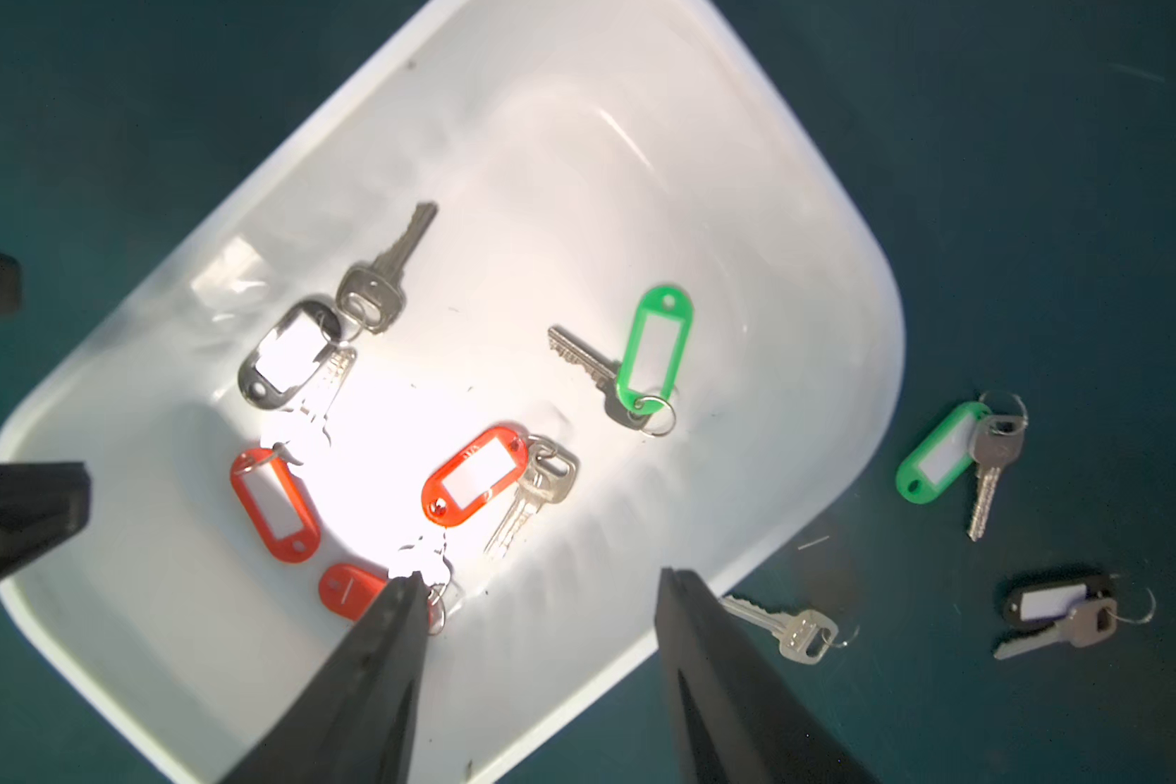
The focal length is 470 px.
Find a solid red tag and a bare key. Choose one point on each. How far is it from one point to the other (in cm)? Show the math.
Solid red tag: pixel (347, 590), depth ≈ 19.9 cm
Bare key: pixel (787, 627), depth ≈ 21.2 cm
Gap in the image plane ≈ 19.3 cm
Depth gap = 21.2 − 19.9 = 1.3 cm
Distance = √(gap in the image plane² + depth gap²) = √(19.3² + 1.3²) = 19.3 cm
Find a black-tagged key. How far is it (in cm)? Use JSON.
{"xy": [1059, 607], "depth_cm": 21.2}
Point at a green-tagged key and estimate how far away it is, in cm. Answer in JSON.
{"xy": [941, 461], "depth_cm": 20.2}
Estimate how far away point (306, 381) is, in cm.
18.9
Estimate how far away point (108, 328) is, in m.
0.12
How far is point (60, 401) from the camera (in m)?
0.13
